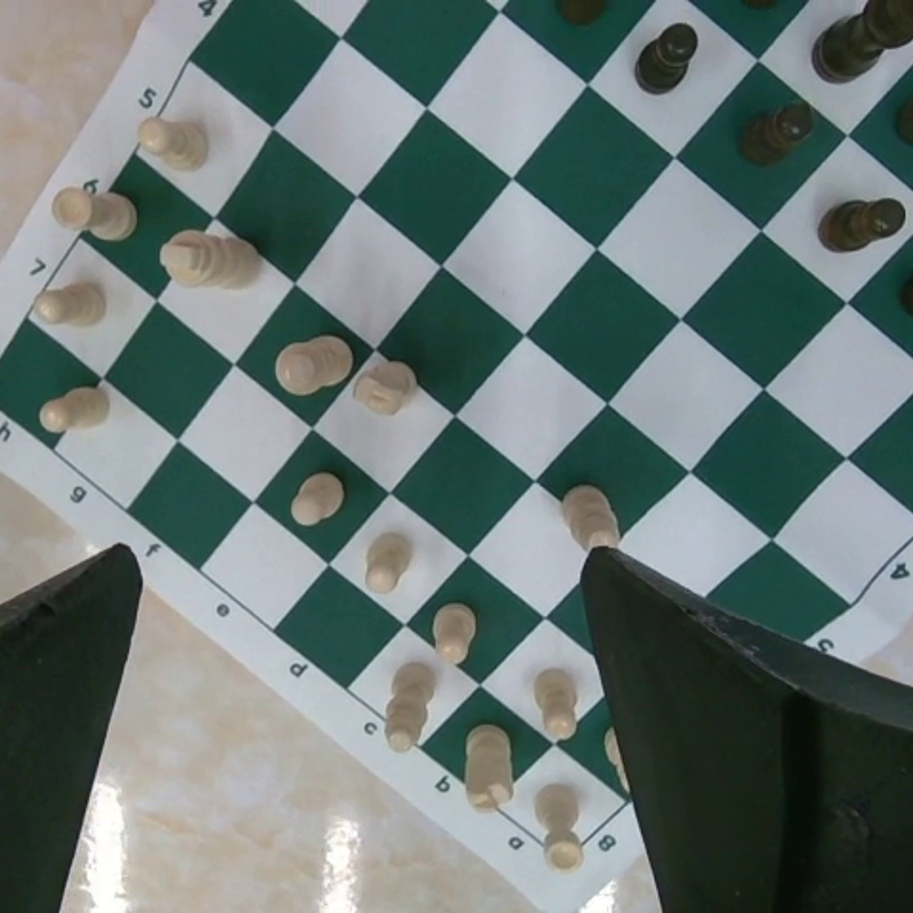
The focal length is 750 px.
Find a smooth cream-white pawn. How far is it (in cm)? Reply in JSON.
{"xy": [99, 213], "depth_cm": 24.7}
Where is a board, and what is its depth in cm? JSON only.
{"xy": [615, 303], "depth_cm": 25.2}
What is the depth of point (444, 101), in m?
0.247
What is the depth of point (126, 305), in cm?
27.6
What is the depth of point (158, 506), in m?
0.290
